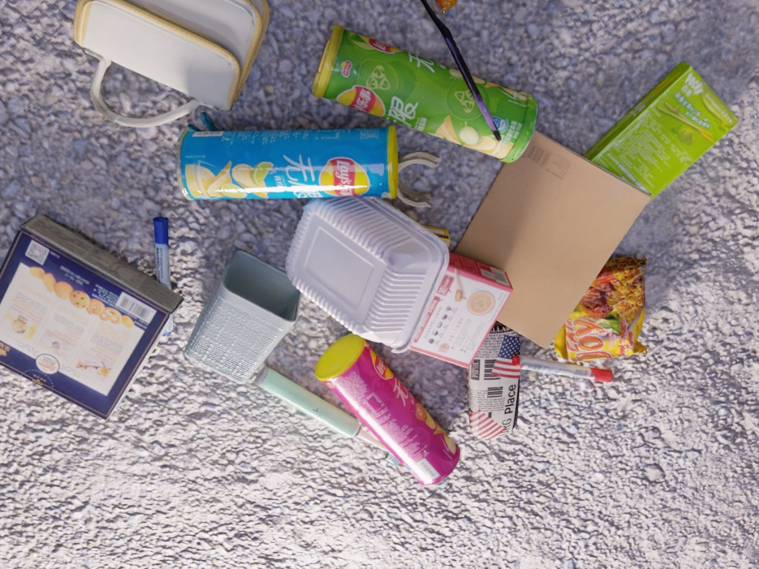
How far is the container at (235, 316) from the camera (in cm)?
83.4
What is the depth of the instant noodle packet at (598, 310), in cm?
87.2
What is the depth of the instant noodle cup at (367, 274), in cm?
76.8
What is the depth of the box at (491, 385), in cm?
91.5
